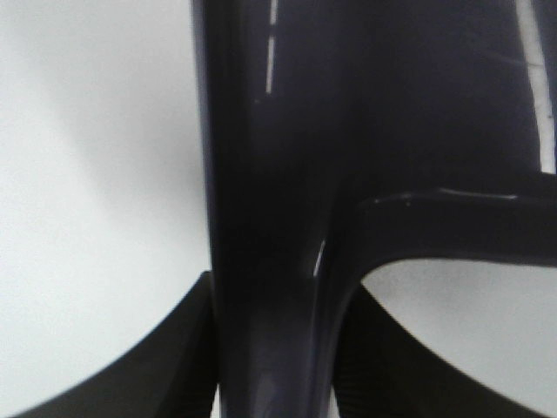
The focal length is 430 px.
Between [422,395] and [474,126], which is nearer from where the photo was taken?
[422,395]

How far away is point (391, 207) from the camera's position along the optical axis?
0.122m

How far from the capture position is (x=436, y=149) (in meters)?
0.114

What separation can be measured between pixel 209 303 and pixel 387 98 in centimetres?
6.6

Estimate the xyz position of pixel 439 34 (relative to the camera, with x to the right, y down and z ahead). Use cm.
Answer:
(3.8, -3.6, 10.2)

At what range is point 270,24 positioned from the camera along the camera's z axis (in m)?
0.103

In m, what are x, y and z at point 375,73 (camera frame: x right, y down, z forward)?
(0.024, -0.029, 0.106)

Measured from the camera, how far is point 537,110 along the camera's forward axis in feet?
0.356

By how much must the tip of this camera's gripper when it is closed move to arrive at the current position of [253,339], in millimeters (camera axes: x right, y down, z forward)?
(-7, 14, 11)

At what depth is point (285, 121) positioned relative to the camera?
112 mm

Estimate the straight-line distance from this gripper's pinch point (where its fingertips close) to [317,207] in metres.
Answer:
0.029

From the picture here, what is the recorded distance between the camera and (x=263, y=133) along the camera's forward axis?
114mm

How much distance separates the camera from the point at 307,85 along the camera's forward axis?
10.8 cm

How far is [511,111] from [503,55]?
0.048 ft

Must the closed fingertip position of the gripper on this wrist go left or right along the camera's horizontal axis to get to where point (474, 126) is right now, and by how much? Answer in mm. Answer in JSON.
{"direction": "right", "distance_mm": 51}

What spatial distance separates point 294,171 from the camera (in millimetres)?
117

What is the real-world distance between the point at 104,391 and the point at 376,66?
8.8cm

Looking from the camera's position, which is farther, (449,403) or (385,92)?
(385,92)

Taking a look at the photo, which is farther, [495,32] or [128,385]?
[495,32]

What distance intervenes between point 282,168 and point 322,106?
0.020m

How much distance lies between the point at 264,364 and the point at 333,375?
0.030 metres

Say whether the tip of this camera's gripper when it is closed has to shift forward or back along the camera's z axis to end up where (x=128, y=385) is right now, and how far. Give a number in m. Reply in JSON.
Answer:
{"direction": "back", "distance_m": 0.054}

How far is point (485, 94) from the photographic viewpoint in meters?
0.107

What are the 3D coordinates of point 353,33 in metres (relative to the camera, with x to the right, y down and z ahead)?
(0.018, -0.037, 0.103)

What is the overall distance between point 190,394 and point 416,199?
77mm
